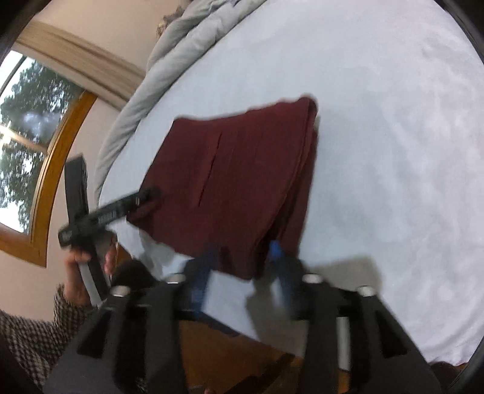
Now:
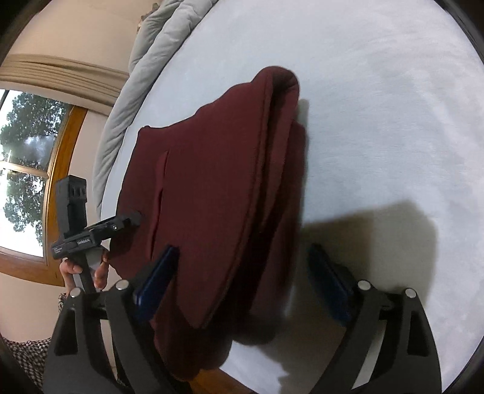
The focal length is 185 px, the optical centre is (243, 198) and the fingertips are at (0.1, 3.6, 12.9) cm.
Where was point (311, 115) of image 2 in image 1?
[323, 127]
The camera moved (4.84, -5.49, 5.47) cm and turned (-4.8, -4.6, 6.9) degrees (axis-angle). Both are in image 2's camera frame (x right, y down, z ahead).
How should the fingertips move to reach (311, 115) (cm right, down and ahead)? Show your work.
Same point in image 1: (323, 127)
Lens distortion: too large to triangulate
Depth ~ 13.3 cm
Right of the camera ~ 5.5 cm
Down from the camera ~ -6.8 cm
From the fingertips = (right, down, depth) - fingertips = (5.5, -6.8, 13.3) - (0.1, 3.6, 12.9) = (5.4, -10.4, 0.4) cm
Between the fingers? no
